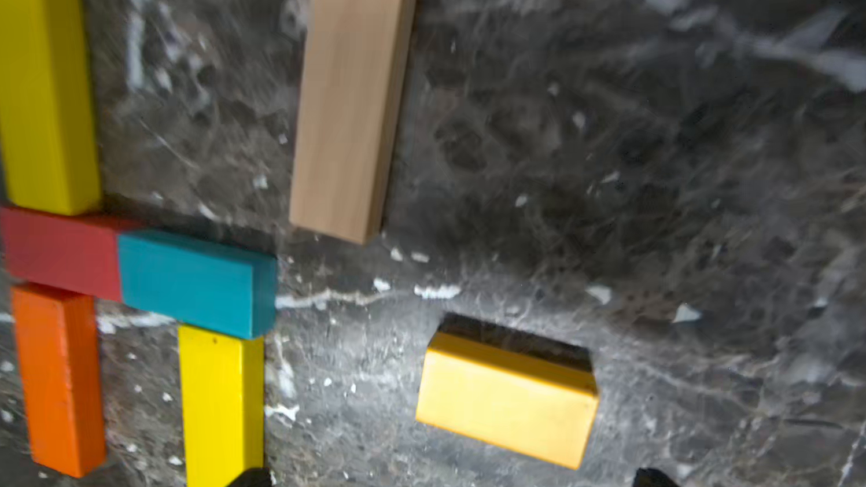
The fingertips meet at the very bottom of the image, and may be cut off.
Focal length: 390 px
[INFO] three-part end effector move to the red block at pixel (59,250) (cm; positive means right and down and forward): (-16.3, -1.9, 8.2)
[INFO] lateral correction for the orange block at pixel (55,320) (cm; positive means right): -17.5
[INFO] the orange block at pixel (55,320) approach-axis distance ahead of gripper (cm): 7.8
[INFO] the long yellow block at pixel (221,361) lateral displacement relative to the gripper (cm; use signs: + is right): -9.3
